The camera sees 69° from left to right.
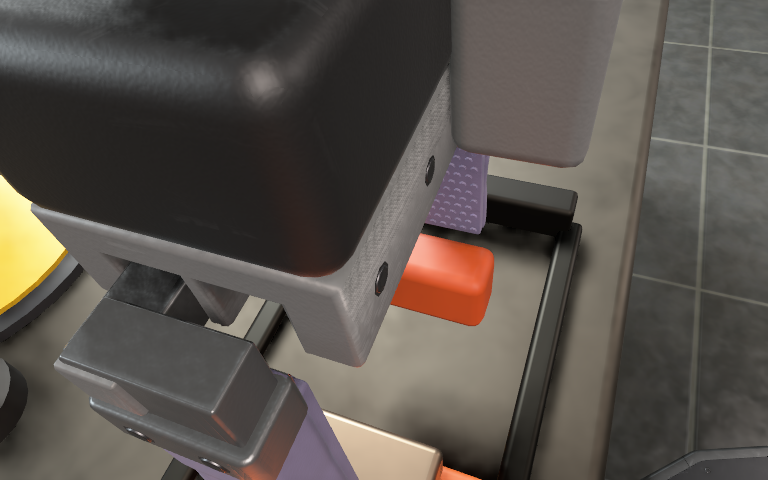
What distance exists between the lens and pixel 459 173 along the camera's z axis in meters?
0.201

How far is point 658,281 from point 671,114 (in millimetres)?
561

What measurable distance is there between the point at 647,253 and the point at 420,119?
1280 millimetres

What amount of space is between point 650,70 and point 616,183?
4.48 inches

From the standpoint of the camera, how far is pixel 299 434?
8.6cm

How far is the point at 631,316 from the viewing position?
44.36 inches

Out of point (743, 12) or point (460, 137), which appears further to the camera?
point (743, 12)

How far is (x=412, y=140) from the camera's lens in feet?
0.243

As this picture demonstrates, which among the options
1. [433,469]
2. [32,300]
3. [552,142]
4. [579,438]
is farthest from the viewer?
[32,300]

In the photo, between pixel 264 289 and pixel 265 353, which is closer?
pixel 264 289

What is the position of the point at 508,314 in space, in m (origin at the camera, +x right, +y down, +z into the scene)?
(0.061, 0.036, 0.271)

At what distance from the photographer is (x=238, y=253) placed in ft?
0.197

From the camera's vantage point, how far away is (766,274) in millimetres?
1157

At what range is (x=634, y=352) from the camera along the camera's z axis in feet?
3.537

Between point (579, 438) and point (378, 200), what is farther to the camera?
point (579, 438)

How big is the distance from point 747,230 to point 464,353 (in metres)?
1.238

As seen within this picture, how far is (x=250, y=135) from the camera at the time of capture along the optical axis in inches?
1.73

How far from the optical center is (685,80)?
61.80 inches

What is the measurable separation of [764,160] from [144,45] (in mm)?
1625

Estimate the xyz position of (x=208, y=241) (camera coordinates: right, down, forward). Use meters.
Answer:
(-0.019, 0.000, 0.061)

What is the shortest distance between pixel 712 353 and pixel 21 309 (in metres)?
1.136

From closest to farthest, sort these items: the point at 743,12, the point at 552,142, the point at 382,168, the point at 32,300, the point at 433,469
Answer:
the point at 382,168 < the point at 552,142 < the point at 433,469 < the point at 32,300 < the point at 743,12

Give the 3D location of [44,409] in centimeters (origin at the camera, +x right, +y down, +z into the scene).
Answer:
(-16.0, 8.0, 26.3)
